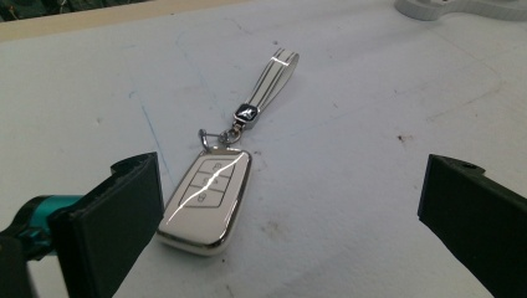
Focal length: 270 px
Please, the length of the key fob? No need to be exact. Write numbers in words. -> Sixty-six millimetres
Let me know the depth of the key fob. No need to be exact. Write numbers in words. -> One hundred forty-six millimetres
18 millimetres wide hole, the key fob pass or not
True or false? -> False
